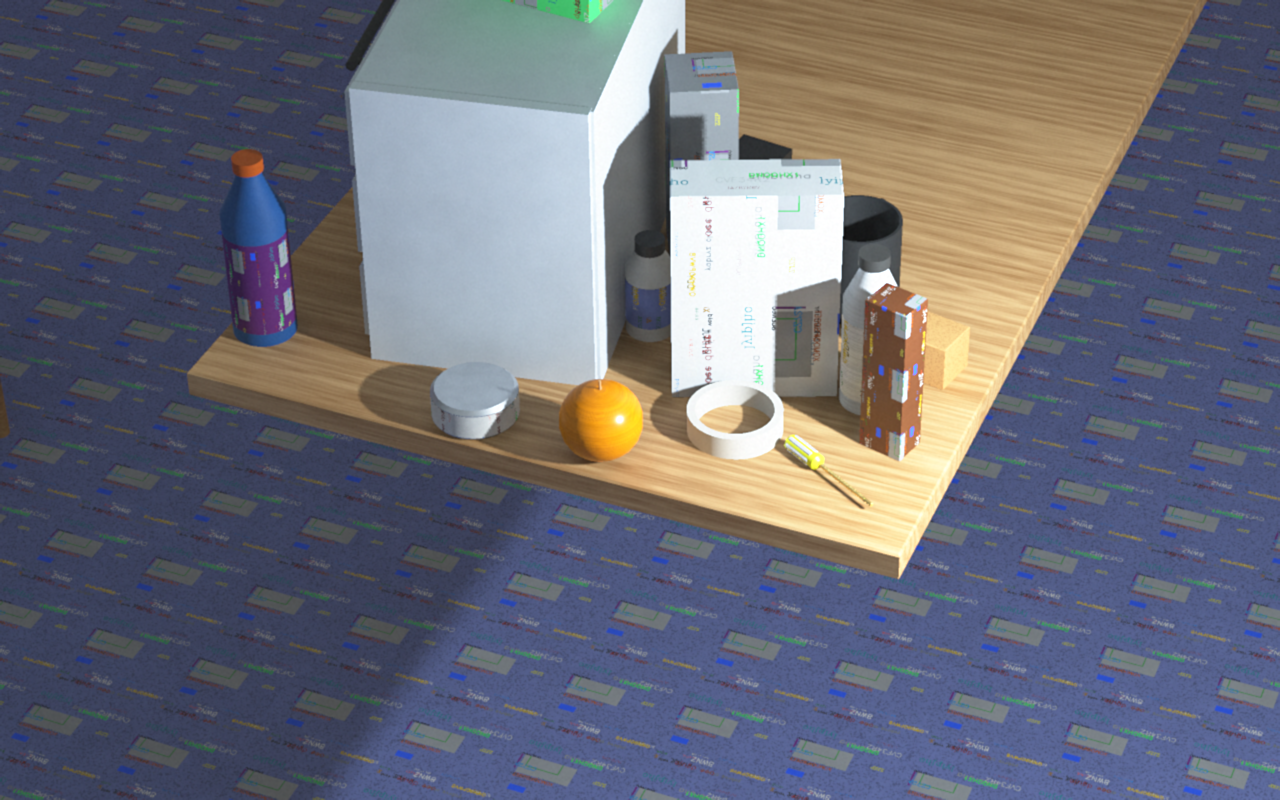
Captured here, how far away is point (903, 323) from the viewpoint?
2728 mm

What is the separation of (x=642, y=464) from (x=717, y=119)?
375 millimetres

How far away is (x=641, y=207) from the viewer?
301.5cm

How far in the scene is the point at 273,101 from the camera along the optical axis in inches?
200.16

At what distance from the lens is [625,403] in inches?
110.02

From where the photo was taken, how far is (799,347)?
2.87m

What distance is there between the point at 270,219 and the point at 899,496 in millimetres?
663

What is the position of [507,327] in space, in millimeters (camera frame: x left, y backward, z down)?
(128, -2901, -70)

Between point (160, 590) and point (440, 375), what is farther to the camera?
point (160, 590)

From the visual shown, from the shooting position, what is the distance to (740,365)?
2.88 meters

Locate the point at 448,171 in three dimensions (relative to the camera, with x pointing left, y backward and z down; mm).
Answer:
(179, -2804, -213)

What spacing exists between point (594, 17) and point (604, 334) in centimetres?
30.5

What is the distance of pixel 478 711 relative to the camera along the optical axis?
12.793 ft

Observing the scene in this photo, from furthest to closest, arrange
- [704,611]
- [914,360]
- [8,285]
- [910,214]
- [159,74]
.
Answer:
[159,74] → [8,285] → [704,611] → [910,214] → [914,360]

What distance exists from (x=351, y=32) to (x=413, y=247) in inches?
96.91

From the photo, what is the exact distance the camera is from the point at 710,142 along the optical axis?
117.57 inches

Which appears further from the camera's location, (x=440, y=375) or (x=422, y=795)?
(x=422, y=795)
